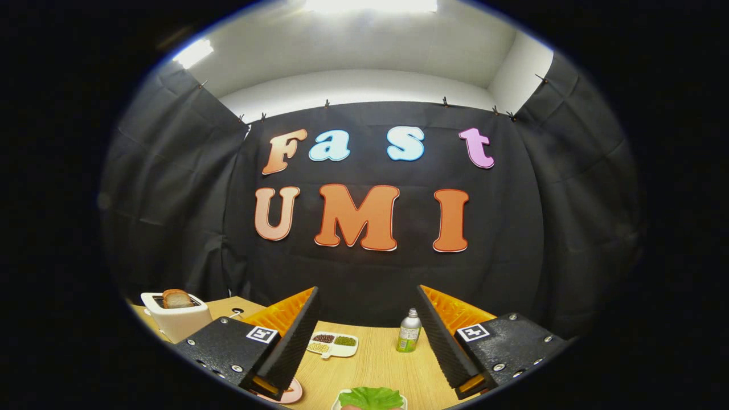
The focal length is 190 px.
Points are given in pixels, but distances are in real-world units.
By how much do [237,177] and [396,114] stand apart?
1.182 metres

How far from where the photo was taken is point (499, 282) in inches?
27.02

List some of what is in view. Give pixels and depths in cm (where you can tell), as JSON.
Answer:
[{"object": "wooden table", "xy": [376, 364]}, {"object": "leafy greens", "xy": [372, 397]}, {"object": "white toaster", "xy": [173, 316]}, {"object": "green label", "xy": [409, 331], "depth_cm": 41.2}, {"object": "pink plate", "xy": [293, 394]}, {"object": "white divided dish", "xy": [333, 344], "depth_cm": 44.3}]

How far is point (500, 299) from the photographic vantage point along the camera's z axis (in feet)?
2.160

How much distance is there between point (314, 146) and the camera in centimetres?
102.5

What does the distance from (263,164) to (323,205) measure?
1.987 ft

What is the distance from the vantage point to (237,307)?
1.907ft

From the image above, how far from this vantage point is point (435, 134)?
923mm

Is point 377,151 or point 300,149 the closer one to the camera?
point 377,151

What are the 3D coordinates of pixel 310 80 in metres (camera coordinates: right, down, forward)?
(-0.588, -1.506, 1.334)

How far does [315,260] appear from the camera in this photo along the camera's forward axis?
854 mm

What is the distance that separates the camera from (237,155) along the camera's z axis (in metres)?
1.127

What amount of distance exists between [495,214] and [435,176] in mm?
375

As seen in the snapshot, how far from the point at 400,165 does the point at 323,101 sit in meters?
0.966

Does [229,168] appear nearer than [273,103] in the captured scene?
Yes

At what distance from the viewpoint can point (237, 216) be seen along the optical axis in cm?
100.2

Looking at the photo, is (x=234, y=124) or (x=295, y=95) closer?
(x=234, y=124)

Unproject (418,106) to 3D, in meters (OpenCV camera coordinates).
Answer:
(0.321, -0.792, 1.007)
